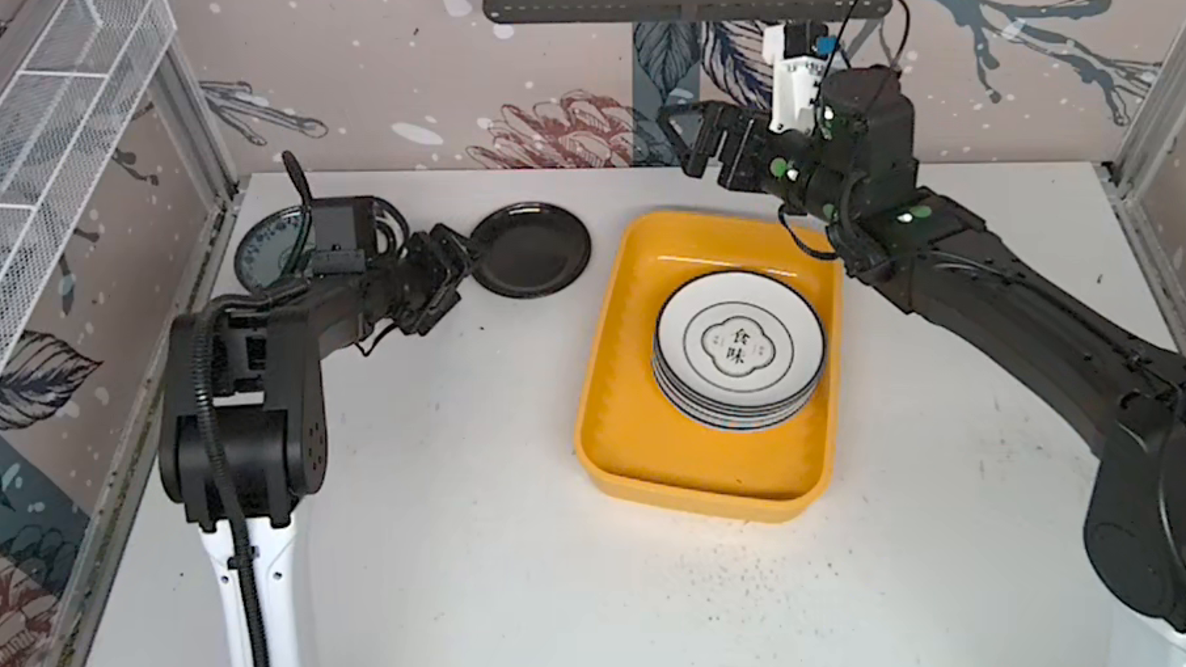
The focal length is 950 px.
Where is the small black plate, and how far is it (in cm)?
(524, 249), 113.4 cm
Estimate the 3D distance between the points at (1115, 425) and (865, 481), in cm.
47.4
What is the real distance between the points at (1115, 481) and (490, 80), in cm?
85.6
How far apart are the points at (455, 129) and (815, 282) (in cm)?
49.2
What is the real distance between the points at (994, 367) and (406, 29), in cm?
77.6
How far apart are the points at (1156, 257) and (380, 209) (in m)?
0.948
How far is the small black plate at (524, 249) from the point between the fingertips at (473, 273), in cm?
7.3
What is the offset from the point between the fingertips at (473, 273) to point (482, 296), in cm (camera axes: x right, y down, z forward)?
1.0, 2.7, 0.3
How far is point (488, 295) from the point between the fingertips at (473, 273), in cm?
3.0
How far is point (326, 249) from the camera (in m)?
0.899
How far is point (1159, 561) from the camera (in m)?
0.507
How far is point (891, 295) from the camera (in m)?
0.680
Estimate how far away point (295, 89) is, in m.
1.172
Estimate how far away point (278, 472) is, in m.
0.606
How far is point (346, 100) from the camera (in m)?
1.185
